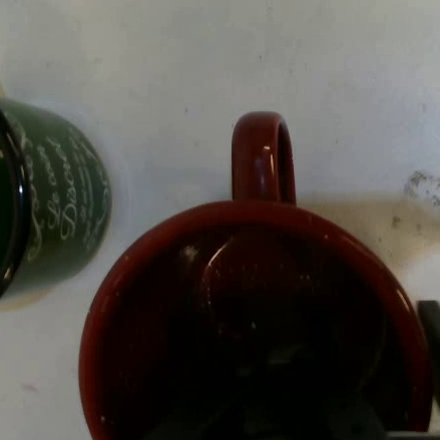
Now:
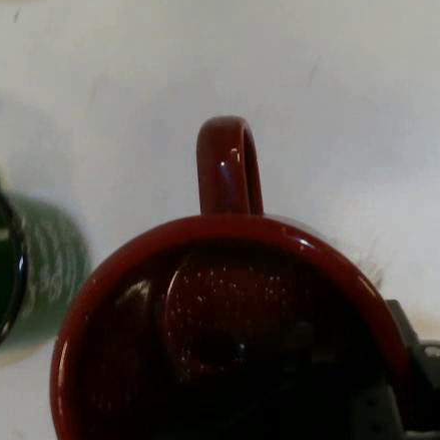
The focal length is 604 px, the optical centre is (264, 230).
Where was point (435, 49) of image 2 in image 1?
out of view
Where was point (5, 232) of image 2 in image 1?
[1, 153]
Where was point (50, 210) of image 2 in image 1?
[58, 124]
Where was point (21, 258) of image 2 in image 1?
[21, 187]
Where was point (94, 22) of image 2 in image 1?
out of view
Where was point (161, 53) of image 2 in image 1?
out of view
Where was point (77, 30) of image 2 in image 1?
out of view
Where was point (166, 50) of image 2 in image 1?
out of view
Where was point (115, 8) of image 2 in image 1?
out of view
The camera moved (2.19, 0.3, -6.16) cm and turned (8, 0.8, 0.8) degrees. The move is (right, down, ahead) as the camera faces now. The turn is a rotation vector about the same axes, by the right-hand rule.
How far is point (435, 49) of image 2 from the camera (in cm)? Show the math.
In image 1: out of view, so can't triangulate
Estimated depth ~ 30.2 cm
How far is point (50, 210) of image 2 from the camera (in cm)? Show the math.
In image 1: (58, 124)
Lens distortion: small
Without the rotation = (58, 124) rotated by (-8, -0.8, -0.8) degrees = (51, 212)
Shift in y = 212 - 210 = 2 px, too small to triangulate
Estimated depth ~ 30.6 cm
